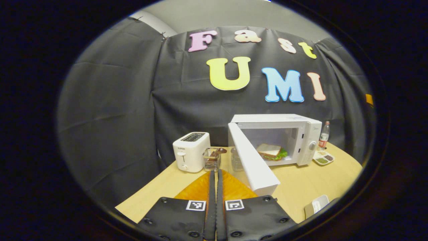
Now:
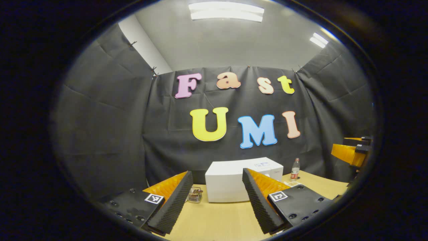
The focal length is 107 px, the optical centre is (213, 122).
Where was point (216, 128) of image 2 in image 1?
[238, 76]
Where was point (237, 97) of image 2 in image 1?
[259, 50]
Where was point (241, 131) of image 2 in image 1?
[266, 82]
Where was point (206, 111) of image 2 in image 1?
[225, 60]
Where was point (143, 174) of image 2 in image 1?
[152, 137]
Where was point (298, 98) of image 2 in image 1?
[321, 64]
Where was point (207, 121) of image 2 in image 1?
[227, 69]
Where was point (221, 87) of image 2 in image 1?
[240, 41]
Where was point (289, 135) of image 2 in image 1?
[315, 96]
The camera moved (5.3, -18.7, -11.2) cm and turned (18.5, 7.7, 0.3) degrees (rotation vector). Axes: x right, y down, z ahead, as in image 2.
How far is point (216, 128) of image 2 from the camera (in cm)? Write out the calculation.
Same point in image 1: (238, 76)
Lens distortion: too large to triangulate
Estimated depth ≈ 95.3 cm
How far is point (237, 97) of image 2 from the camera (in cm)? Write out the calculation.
Same point in image 1: (259, 50)
Lens distortion: too large to triangulate
Estimated depth ≈ 104.4 cm
